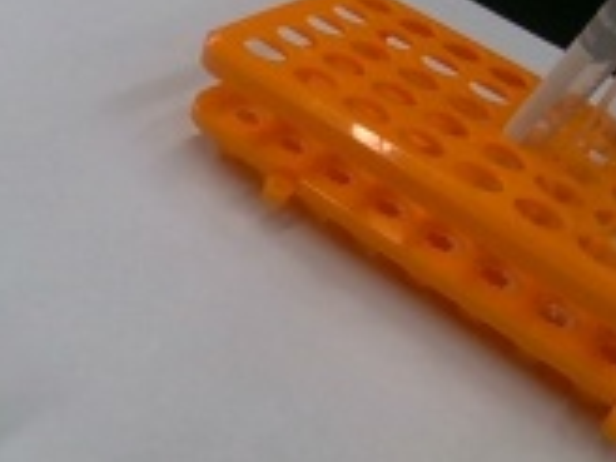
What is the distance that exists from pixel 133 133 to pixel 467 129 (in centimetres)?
12.8

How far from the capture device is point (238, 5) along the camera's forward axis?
446mm

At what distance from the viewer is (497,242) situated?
27.1 cm

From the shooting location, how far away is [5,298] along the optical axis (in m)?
0.235

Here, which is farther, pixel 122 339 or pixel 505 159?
pixel 505 159

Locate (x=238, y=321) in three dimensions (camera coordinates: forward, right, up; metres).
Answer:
(0.262, -0.023, -0.029)

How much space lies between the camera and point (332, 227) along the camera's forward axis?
317 mm

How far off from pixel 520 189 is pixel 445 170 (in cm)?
2.6

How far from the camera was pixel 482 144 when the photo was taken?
0.303 m

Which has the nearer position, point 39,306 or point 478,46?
point 39,306

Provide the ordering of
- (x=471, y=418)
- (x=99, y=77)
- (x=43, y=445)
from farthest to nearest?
(x=99, y=77), (x=471, y=418), (x=43, y=445)

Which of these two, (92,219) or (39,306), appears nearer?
(39,306)

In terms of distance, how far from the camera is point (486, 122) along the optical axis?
317 millimetres

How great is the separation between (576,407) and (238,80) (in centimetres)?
16.1

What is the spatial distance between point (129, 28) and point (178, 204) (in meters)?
0.132

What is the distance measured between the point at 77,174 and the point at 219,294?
2.85 inches

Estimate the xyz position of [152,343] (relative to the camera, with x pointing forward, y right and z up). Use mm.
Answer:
(243, -47, -34)

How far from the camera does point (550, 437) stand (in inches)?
10.71

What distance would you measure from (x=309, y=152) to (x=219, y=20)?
0.145m

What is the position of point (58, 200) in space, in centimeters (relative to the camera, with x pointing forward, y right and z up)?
(27.6, -8.7, 1.1)

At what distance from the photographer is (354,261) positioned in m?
0.306

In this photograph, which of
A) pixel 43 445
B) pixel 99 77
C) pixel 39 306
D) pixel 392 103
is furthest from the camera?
pixel 99 77

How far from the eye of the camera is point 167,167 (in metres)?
0.312
